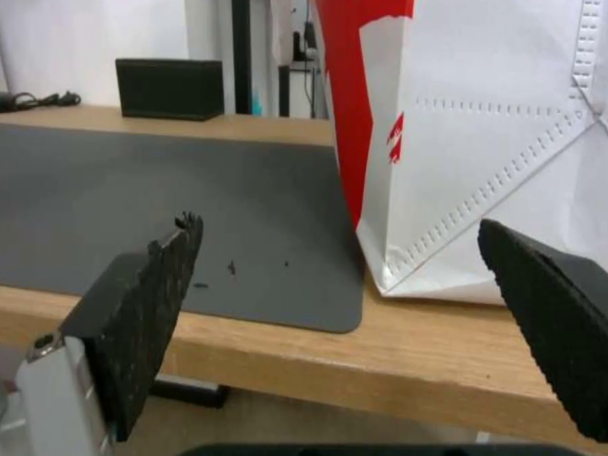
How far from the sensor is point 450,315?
277 millimetres

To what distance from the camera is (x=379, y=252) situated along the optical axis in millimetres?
264

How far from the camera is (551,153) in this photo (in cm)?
22.0

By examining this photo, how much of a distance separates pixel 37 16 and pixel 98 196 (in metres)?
0.720

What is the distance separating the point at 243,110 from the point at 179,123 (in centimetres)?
28.1

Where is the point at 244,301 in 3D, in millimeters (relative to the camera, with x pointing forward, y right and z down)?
(279, -50, 46)

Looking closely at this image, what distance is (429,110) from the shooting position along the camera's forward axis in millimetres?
222

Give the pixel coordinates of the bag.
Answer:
[490, 119]

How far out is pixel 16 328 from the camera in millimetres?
285

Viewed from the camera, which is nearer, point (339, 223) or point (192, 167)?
point (339, 223)

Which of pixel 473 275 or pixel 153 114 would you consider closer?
pixel 473 275

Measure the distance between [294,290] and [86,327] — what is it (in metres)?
0.220

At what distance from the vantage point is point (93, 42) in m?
0.875

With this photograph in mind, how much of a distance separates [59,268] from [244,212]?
0.627 ft

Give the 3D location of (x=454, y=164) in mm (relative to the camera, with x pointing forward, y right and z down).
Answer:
(232, 107, -34)

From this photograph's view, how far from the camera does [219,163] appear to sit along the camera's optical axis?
1.836ft

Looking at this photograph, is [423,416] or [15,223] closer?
[423,416]

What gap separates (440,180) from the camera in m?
0.237
